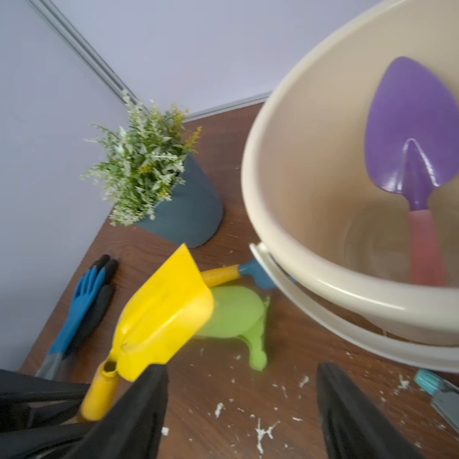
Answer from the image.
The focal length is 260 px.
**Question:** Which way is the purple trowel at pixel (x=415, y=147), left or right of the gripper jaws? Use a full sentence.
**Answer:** In this image, the purple trowel at pixel (x=415, y=147) sits on the gripper's right.

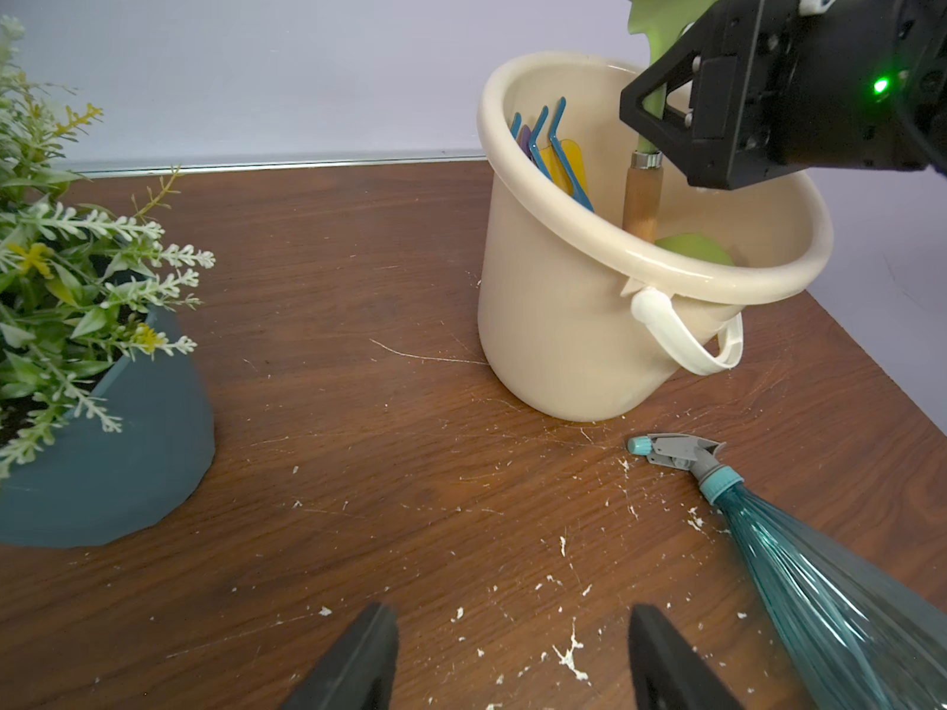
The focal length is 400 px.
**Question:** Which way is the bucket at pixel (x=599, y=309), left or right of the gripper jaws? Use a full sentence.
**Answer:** In this image, the bucket at pixel (x=599, y=309) sits on the gripper's right.

